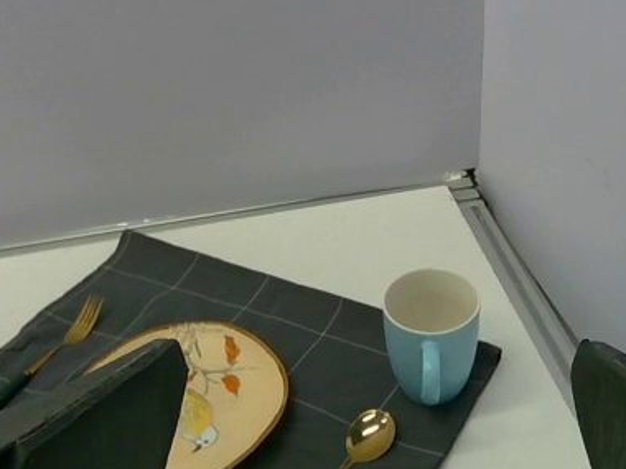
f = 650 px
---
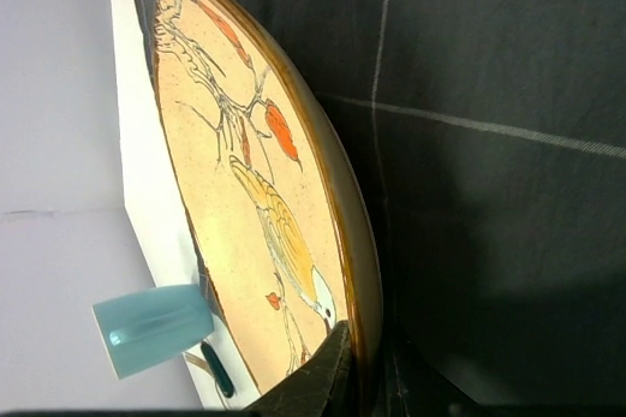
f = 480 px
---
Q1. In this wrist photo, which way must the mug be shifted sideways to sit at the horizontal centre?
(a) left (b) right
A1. b

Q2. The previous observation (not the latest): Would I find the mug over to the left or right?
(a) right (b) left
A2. a

